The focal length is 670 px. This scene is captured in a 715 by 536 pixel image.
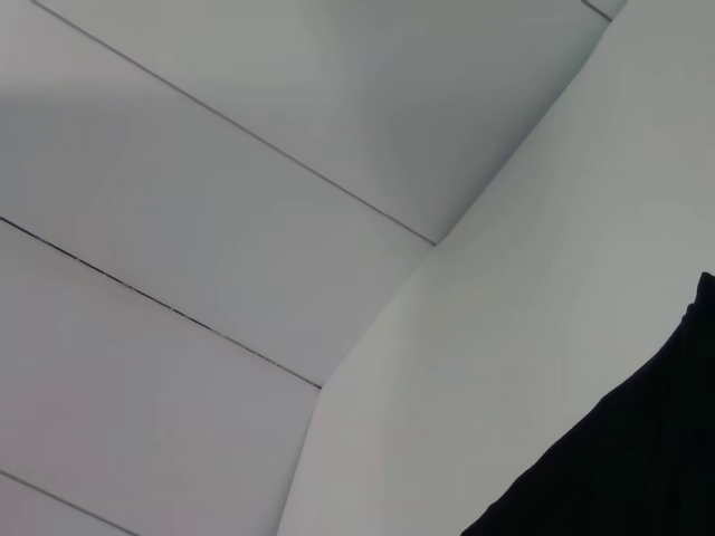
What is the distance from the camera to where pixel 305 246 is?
1.105 meters

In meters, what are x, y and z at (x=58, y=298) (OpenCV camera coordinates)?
(-0.499, 0.047, 1.115)

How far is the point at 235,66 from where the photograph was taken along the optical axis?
96.0 cm

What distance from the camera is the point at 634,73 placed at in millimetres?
728

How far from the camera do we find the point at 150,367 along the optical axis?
3.706 ft

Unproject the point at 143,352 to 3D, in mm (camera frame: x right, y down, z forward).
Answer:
(-370, 138, 1139)

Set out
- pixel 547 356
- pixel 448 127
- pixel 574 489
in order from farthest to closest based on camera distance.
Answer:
pixel 448 127 → pixel 547 356 → pixel 574 489

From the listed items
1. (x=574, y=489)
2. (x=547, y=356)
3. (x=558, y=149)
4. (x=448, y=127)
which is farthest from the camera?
(x=448, y=127)

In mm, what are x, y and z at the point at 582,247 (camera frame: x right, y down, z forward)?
(199, -21, 619)

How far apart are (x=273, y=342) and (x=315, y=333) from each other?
0.275 ft

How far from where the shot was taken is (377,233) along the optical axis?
1.077m

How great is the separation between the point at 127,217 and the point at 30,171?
0.529ft

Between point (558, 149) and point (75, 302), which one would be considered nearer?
point (558, 149)

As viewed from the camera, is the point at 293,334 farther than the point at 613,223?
Yes

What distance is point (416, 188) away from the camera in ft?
3.370

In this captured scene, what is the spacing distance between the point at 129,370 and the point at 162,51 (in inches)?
19.81

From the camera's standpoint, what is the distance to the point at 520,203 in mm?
836

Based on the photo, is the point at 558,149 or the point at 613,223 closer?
the point at 613,223

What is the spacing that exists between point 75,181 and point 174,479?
49.3 cm

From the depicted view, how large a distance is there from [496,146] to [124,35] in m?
0.548

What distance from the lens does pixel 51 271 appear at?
3.717 feet

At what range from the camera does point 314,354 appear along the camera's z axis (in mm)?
1233

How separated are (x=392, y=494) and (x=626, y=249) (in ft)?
1.167
